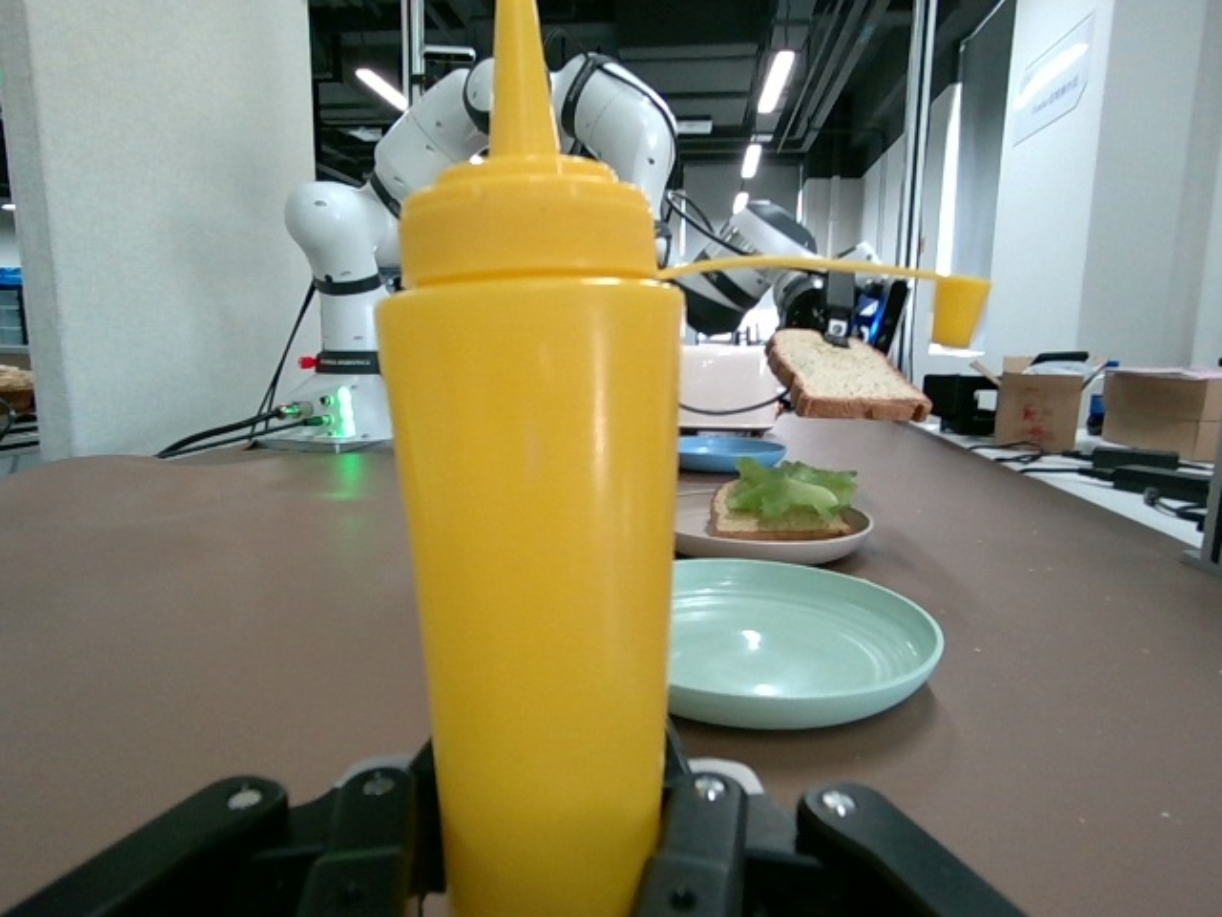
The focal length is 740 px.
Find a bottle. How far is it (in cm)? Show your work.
Position in the image: (537, 516)
Endpoints: (398, 458), (674, 458)
Size in pixels = 674 − 398 = 276 px
Physical size ≈ 4.2 cm
Distance from the camera = focal length × physical size / size in pixels = 740 × 4.2 / 276 = 11.3 cm
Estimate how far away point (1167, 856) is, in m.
0.250
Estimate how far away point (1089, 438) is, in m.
1.471
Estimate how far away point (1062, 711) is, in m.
0.350
